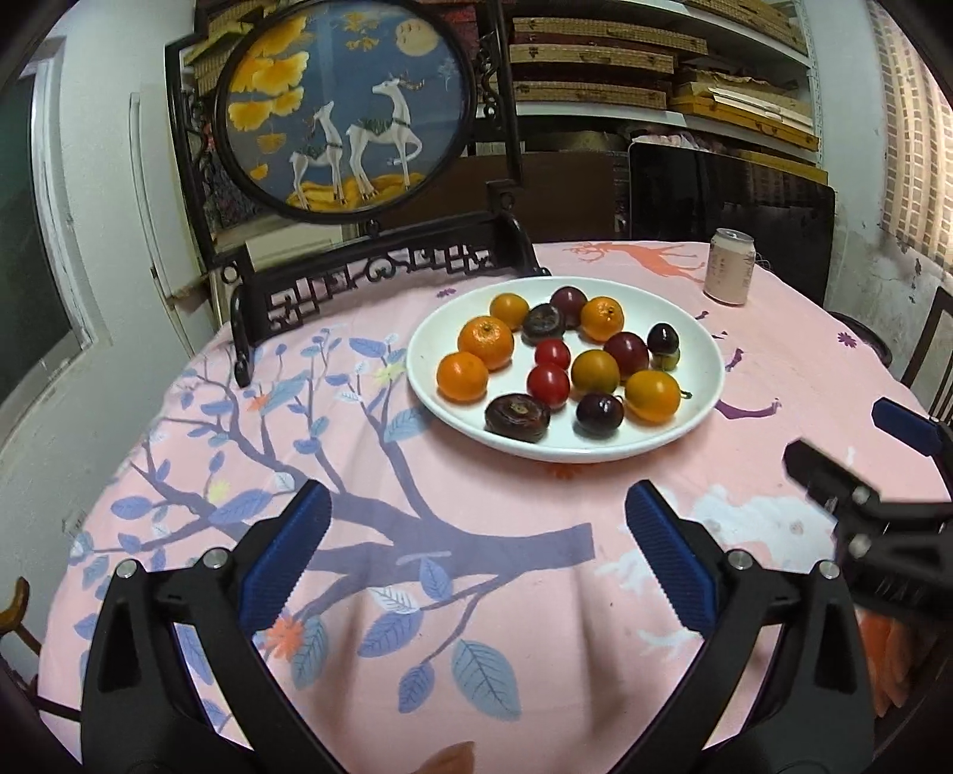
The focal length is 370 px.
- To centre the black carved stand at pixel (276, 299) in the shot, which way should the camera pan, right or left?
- Left.
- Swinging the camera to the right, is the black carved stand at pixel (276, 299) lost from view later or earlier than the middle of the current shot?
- Earlier.
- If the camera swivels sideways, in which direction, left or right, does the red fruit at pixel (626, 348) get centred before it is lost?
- Right.
